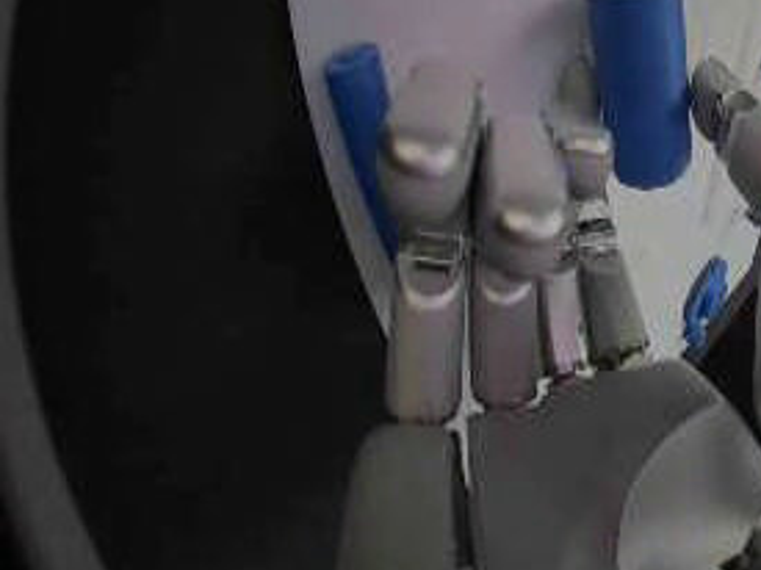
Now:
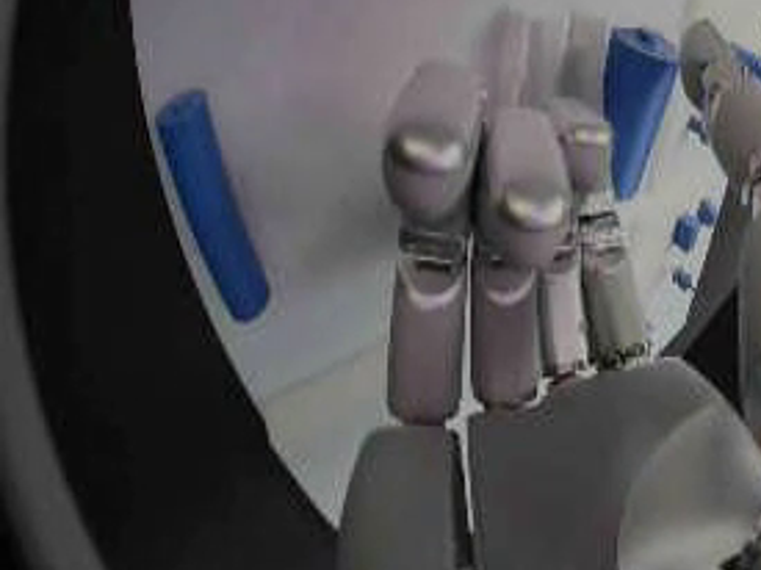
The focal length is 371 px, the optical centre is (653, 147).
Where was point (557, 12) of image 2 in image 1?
out of view
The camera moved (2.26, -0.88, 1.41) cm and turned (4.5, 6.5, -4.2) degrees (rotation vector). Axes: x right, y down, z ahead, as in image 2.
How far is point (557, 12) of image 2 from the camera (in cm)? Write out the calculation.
Match in image 1: out of view, so can't triangulate
Estimated depth ≈ 13.4 cm
